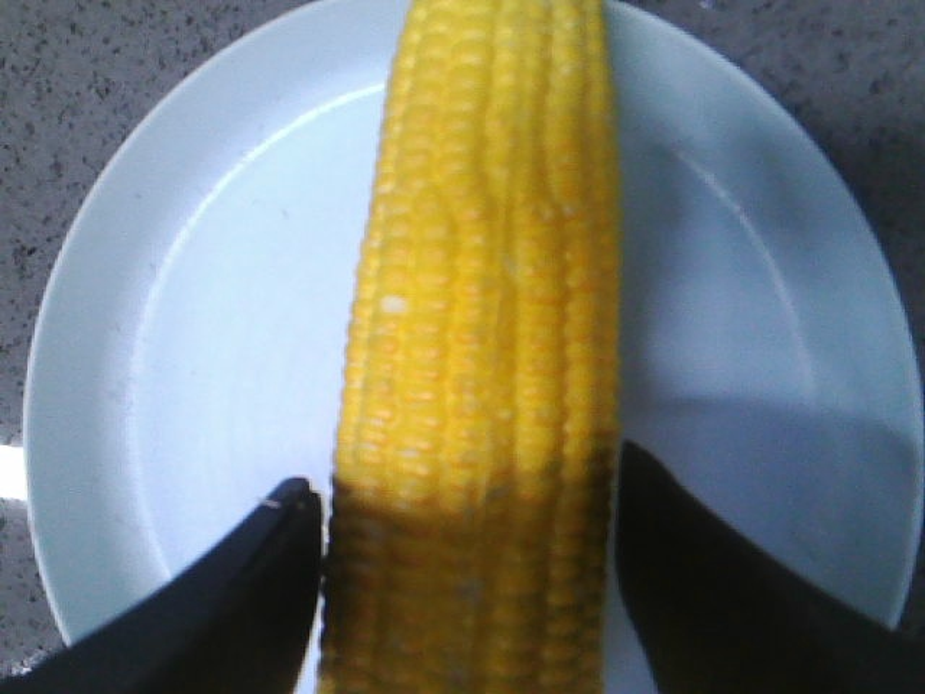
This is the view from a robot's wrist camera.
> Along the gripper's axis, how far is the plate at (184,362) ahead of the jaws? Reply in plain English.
In the gripper's forward direction, the gap from the tips to the plate at (184,362) measures 6.3 centimetres.
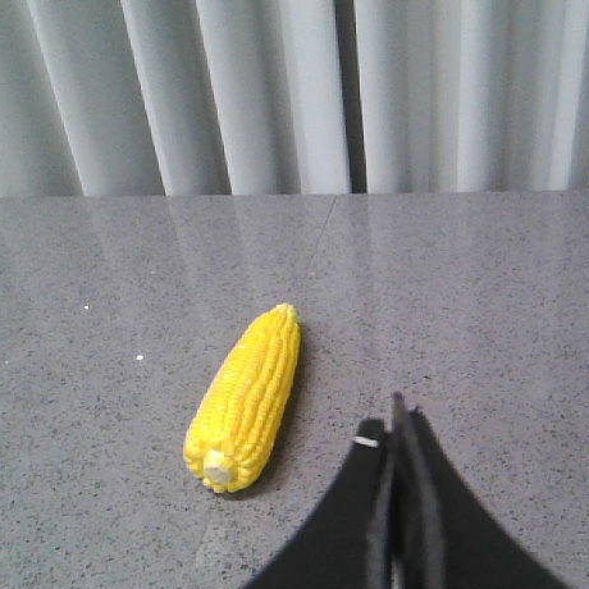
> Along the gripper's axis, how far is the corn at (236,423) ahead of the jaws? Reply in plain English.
In the gripper's forward direction, the gap from the tips to the corn at (236,423) measures 22.0 centimetres.
